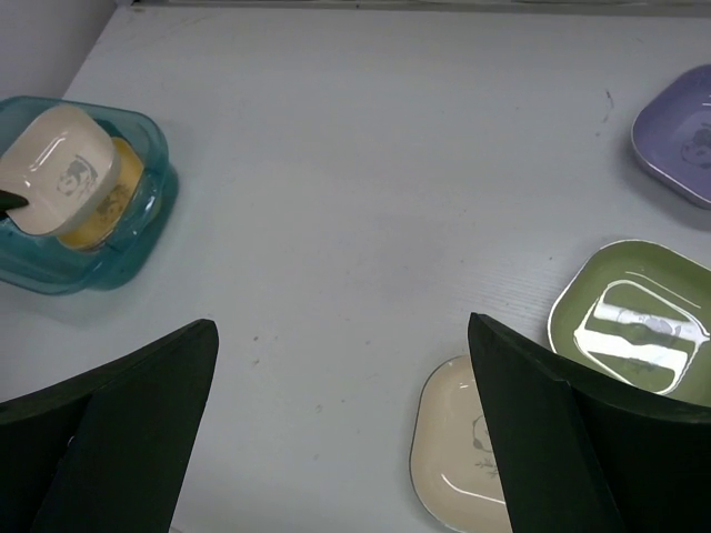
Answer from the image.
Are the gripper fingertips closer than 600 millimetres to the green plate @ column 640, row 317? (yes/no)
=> Yes.
